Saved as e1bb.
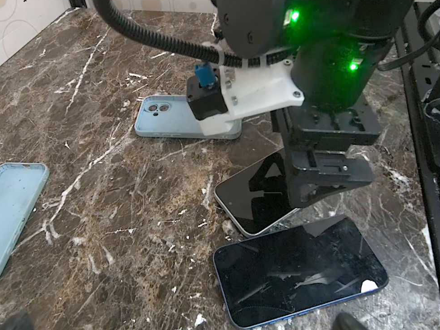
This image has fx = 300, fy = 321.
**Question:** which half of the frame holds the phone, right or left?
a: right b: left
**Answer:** a: right

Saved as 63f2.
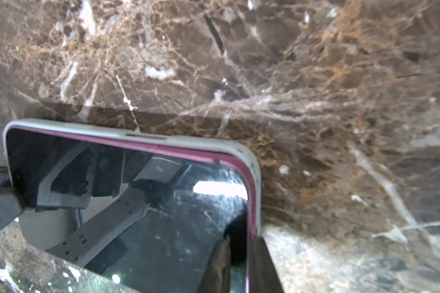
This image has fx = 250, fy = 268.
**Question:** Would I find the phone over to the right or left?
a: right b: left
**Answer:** b: left

